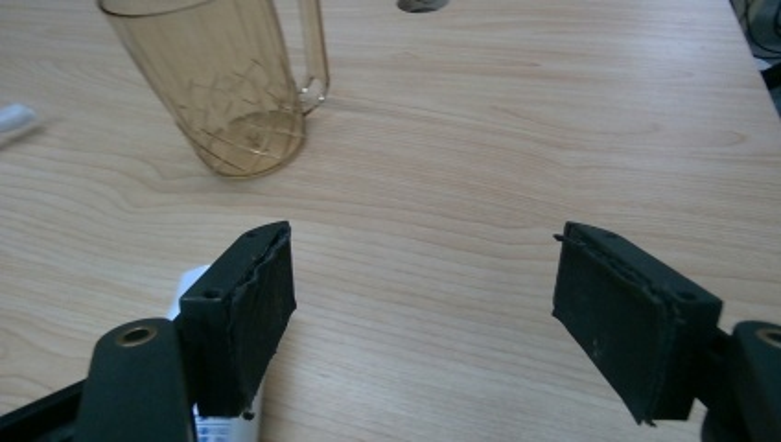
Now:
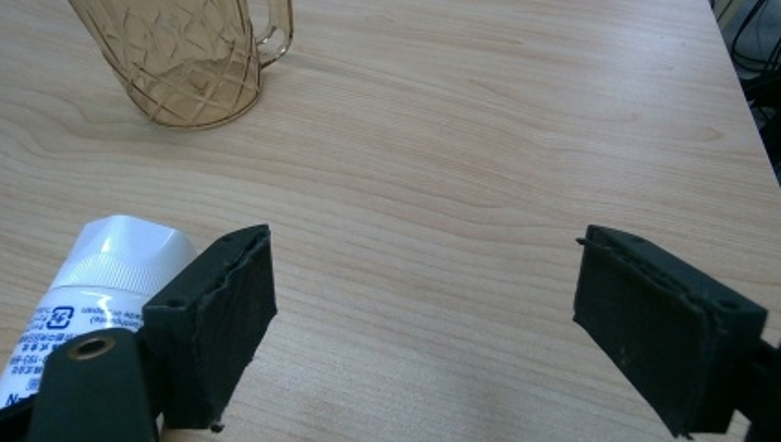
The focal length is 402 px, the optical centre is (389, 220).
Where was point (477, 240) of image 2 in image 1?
[511, 260]
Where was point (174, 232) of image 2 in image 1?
hidden
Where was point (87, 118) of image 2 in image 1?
[162, 175]
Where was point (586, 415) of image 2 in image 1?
[622, 415]
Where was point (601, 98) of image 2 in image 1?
[621, 112]
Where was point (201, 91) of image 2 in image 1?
[255, 142]
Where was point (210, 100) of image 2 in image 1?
[264, 151]
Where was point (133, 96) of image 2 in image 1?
[198, 153]
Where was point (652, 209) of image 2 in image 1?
[677, 217]
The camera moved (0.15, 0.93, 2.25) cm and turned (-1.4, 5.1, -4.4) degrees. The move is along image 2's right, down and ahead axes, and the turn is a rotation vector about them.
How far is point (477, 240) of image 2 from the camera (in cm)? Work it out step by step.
Same point in image 1: (511, 260)
Lens distortion: small
Corrected for the turn = (511, 260) rotated by (1.4, -5.1, 4.4) degrees = (470, 257)
Disparity in y = 257 - 240 = 17 px
Pixels from centre = 257 - 220 = 37 px
Depth = (focal length · move down - pixels from centre · move ahead) / disparity = (402 · 0.93 - 37 · 2.25) / 17 = (373.86 - 83.25) / 17 = 290.61 / 17 = 17.1 cm
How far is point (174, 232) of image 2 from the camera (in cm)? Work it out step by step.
Same point in image 1: hidden, so can't triangulate
Depth ≈ 13.2 cm
